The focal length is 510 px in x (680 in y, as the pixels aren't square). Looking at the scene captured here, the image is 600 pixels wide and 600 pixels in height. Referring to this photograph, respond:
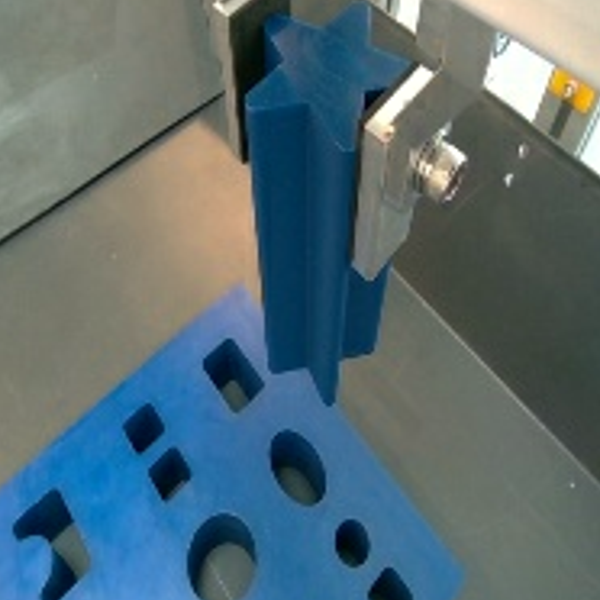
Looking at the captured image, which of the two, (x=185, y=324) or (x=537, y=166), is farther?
(x=185, y=324)

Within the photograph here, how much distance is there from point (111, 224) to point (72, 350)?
110mm

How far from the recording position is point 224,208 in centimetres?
50.9

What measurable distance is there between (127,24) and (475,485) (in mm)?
449

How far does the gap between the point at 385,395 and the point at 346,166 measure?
32.7 cm

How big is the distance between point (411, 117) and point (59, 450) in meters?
0.315

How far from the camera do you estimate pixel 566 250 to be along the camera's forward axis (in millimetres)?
349

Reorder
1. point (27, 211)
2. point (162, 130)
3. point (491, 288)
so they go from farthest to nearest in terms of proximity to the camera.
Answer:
1. point (162, 130)
2. point (27, 211)
3. point (491, 288)

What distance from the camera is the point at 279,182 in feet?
0.432

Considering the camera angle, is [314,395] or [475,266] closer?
[314,395]

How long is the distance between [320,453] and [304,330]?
0.195 m

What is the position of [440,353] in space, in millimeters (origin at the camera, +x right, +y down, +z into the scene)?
(123, 35, 446)

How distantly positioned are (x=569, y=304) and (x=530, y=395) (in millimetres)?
79

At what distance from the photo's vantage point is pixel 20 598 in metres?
0.295

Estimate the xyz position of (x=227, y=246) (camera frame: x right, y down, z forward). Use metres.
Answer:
(-0.070, -0.039, 0.486)

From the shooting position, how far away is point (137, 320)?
1.450ft

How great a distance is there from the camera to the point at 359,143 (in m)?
0.113

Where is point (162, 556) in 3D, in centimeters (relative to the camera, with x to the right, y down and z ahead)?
(-8.5, 11.9, 31.0)

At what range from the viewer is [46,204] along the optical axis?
0.492m

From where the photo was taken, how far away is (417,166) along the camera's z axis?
0.111 meters

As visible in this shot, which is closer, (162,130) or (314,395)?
(314,395)

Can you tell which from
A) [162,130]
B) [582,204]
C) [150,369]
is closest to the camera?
[582,204]

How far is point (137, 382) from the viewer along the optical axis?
0.363 metres
